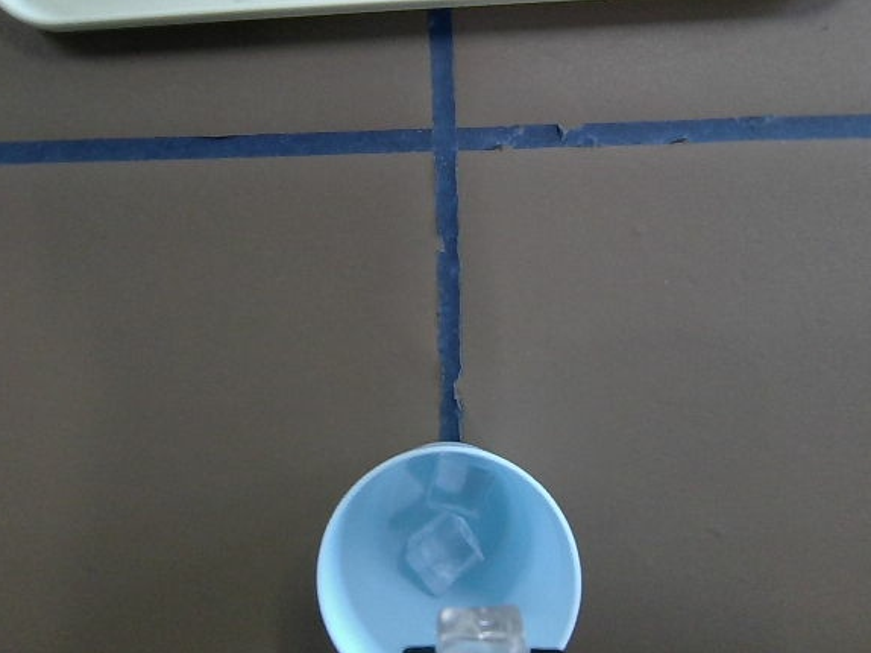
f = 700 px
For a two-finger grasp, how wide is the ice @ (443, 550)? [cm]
About 2.7cm.
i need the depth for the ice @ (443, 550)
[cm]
About 27.7cm.
